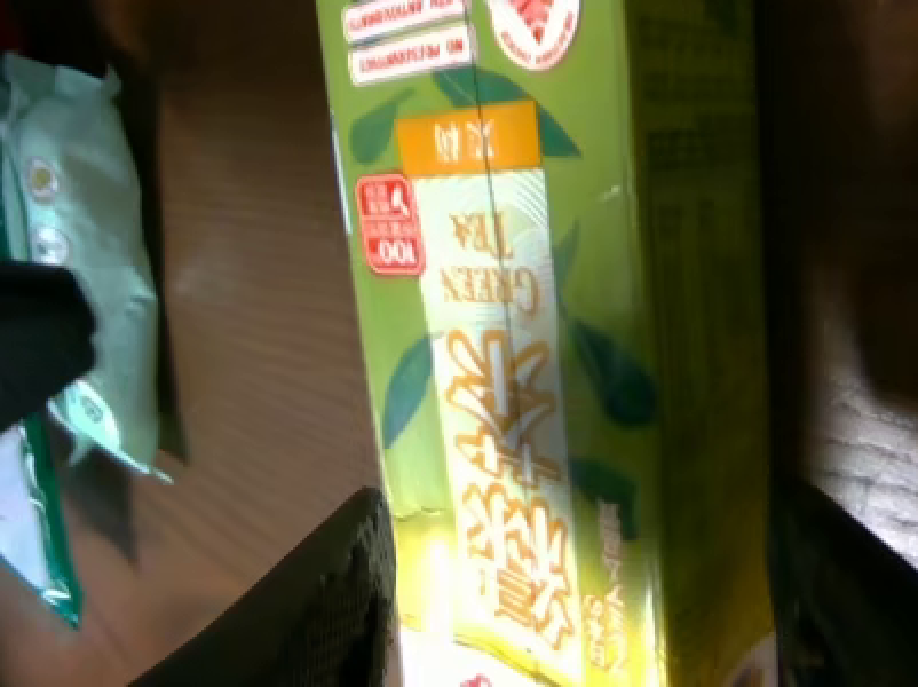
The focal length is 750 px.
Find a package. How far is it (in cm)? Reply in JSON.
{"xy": [534, 8], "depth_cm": 8.5}
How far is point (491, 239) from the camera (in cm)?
9.6
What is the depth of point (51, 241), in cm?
20.9
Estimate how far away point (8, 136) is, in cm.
21.2
